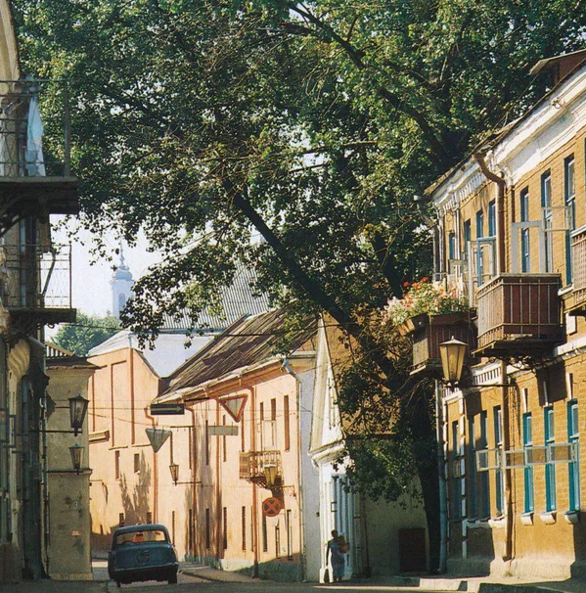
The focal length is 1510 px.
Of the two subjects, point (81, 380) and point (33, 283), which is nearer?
point (33, 283)

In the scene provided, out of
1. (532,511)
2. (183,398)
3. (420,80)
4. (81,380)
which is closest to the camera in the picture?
(532,511)

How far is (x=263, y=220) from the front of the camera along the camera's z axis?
33.6m

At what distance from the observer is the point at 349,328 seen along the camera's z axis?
33041mm

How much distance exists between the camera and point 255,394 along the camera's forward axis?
51077 mm

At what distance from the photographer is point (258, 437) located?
165ft

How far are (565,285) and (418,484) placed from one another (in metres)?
16.4

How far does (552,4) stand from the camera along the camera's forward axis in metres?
30.7

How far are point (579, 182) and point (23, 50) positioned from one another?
1663cm

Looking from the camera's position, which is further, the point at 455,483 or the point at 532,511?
the point at 455,483

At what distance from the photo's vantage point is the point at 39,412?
37.3 m

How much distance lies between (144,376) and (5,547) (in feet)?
141

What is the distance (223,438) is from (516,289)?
32.3 m

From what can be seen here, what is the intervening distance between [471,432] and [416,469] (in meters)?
3.67

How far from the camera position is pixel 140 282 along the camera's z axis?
34906mm

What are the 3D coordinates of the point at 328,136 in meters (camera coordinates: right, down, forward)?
(0.72, -3.27, 30.94)

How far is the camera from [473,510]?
30196mm

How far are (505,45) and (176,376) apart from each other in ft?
120

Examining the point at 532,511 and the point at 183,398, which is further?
the point at 183,398

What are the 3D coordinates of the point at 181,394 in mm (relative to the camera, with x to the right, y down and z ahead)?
(-4379, 3860, 59255)

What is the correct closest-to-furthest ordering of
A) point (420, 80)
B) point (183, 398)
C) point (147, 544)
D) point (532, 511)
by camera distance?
point (532, 511) < point (420, 80) < point (147, 544) < point (183, 398)

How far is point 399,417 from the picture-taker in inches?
1337

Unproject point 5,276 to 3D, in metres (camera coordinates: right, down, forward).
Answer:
(-4.82, -0.34, 25.28)
